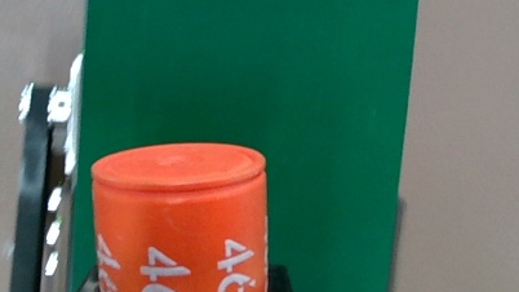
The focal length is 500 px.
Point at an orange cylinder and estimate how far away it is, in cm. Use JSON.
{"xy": [181, 271], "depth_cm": 11.5}
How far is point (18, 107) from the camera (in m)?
0.27
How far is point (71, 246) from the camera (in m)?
0.21
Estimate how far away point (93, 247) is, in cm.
21.2
